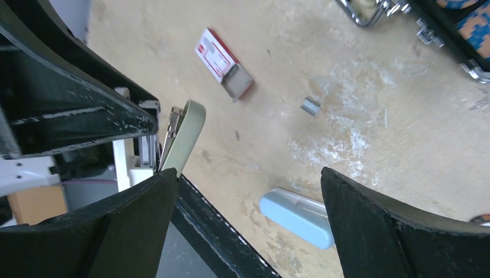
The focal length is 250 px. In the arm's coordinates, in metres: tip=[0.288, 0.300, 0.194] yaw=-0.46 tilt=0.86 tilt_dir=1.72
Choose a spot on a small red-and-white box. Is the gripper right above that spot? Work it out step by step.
Small red-and-white box: at (215, 54)
Spot straight below the gripper: (331, 146)
Offset right in the picture ≈ -0.159 m
Offset up in the picture ≈ 0.118 m
Picture right, in the arm's axes = (cos(yaw), sin(yaw)) = (cos(-0.46), sin(-0.46)) = (0.896, -0.444)
Picture up, in the arm's axes = (-sin(yaw), cos(yaw)) = (0.444, 0.896)
Move = offset right · picture right + offset up · picture up = -0.159 · (0.896, -0.444) + 0.118 · (0.444, 0.896) = (-0.090, 0.176) m
Target = tip + move = (0.288, 0.300) + (-0.090, 0.176) = (0.198, 0.476) m
Length of the move = √((-0.090)² + 0.176²) = 0.198 m
Lined up (within 0.02 m)? 0.198 ≥ 0.02, so no
